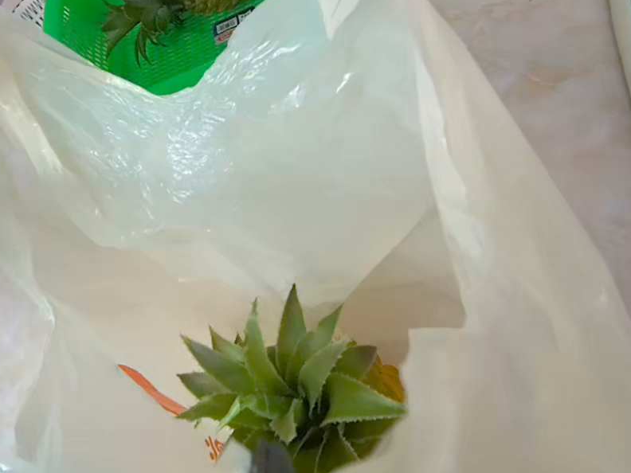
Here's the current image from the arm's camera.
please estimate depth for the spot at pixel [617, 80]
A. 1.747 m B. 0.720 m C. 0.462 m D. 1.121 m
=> C.
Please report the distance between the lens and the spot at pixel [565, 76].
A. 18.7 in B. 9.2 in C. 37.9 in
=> A.
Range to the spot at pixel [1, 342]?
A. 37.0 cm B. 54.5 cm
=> B.
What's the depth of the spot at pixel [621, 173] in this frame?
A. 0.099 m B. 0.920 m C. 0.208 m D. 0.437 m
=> D.
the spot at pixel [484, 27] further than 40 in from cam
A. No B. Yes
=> A.
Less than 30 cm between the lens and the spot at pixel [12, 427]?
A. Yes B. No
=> B.
